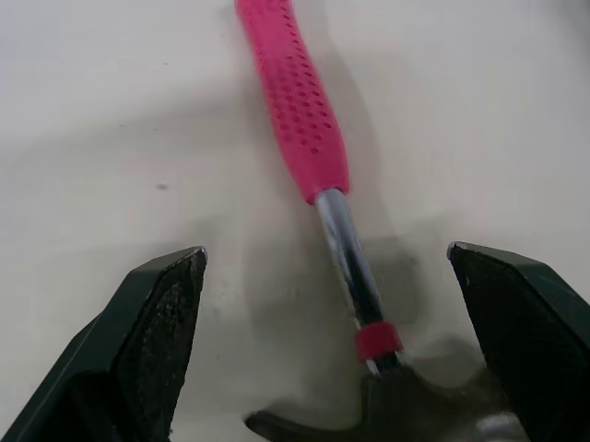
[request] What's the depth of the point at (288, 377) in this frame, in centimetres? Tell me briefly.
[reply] Maybe 10.0 cm.
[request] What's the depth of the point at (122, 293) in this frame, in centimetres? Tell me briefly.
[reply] Maybe 6.8 cm.
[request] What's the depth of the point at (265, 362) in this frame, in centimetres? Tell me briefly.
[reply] Maybe 10.2 cm.
